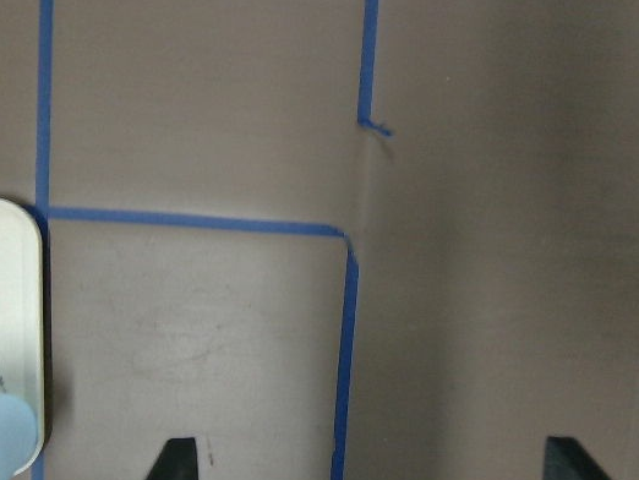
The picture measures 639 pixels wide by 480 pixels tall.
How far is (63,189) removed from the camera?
44.8 centimetres

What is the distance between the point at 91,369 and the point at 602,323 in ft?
1.38

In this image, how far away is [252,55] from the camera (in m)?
0.43

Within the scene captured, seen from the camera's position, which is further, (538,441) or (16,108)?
(538,441)

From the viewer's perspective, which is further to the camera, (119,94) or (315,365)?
(315,365)

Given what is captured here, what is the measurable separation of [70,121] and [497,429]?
0.42 meters

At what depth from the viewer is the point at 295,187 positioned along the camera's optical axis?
445 millimetres

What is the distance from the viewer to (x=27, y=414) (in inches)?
17.88

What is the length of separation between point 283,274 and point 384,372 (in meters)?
0.12

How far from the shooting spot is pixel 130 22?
43.0 centimetres

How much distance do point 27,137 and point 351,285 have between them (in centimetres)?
27.7

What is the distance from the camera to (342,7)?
42.5 centimetres

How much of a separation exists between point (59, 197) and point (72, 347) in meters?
0.12

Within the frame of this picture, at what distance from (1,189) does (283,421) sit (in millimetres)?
291

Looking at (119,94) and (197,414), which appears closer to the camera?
(119,94)

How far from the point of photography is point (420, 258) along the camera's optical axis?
0.45 metres

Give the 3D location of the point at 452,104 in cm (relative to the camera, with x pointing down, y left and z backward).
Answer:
(-10.4, -10.2, -43.3)

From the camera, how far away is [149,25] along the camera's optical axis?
1.410ft

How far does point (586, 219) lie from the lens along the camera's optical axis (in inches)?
17.50

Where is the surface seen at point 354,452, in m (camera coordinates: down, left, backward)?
(0.179, -0.029, -0.477)

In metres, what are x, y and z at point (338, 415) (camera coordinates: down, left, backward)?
(0.146, -0.016, -0.472)
